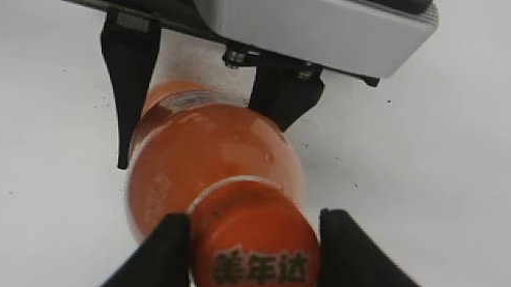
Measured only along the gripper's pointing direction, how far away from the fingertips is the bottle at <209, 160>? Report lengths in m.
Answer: 0.026 metres.
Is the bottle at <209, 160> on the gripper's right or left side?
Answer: Left.
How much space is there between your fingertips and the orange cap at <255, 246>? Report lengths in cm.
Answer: 1.3 centimetres.
